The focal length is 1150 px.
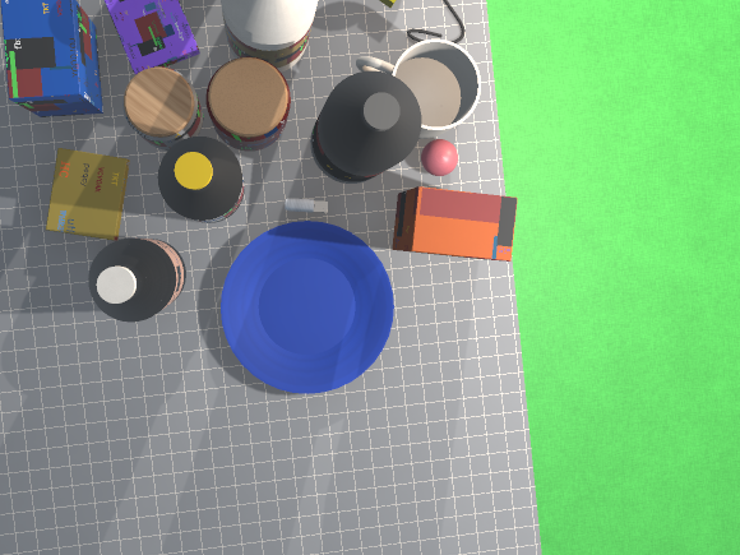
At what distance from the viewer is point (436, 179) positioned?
49.31 inches

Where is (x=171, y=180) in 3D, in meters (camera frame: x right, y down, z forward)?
(-0.174, -0.085, 1.008)

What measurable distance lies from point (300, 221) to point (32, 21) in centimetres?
34.7

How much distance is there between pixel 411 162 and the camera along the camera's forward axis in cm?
124.9

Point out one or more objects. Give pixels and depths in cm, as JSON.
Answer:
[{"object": "box", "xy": [51, 56], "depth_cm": 105.5}, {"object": "plug", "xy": [305, 206], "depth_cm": 122.5}]

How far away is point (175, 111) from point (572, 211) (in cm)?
96.8

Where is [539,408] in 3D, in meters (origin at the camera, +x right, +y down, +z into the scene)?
(0.280, 0.218, 1.906)

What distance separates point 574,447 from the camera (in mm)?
1914

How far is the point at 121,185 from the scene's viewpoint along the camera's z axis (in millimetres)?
1192

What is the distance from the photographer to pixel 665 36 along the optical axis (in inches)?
75.08

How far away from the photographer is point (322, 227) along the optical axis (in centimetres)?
122.0

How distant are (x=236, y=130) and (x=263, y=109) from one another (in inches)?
1.28

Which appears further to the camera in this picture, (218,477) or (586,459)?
(586,459)

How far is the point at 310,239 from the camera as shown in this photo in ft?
4.026

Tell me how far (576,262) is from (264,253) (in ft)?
2.687

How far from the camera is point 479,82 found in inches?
45.28
